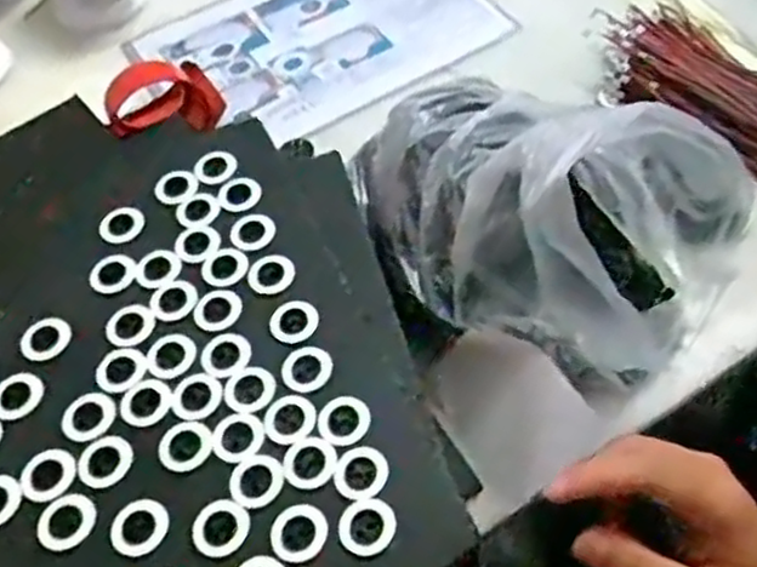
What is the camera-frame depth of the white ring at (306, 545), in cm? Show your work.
Edges: (298, 504), (298, 564)
Real size across the line of sight ≈ 3.1 cm
Size in pixels = 564 − 504 = 60 px
Focal length ≈ 830 px
Distance from the camera = focal length × real size ÷ size in pixels = 830 × 3.1 ÷ 60 = 42.9 cm
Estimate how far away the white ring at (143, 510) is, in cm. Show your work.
Edges: (110, 528), (168, 528)
Real size across the line of sight ≈ 3.0 cm
Size in pixels = 168 − 110 = 58 px
Distance from the camera = focal length × real size ÷ size in pixels = 830 × 3.0 ÷ 58 = 42.9 cm
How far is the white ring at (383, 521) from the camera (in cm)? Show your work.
Edges: (367, 498), (367, 557)
Real size across the line of sight ≈ 3.0 cm
Size in pixels = 557 − 498 = 59 px
Distance from the camera = focal length × real size ÷ size in pixels = 830 × 3.0 ÷ 59 = 42.2 cm
